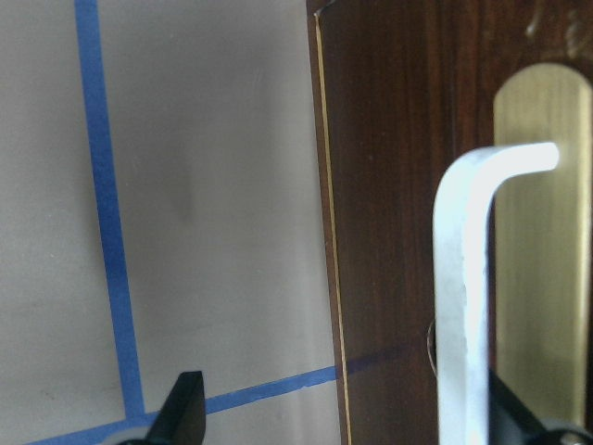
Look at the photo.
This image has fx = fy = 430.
<question>lateral offset of the silver handle near [459, 297] from the gripper fingers, in mm? Answer in a sentence.</question>
<answer>The off-center distance of the silver handle near [459, 297] from the gripper centerline is 29 mm to the right.</answer>
<question>Based on the wrist camera, what up or down move of the end effector aligns it with the silver handle near [459, 297], in mm? Answer in a sentence.</question>
<answer>The TCP, moving up or down in the tool frame to center on the silver handle near [459, 297], needs to go 44 mm up.</answer>
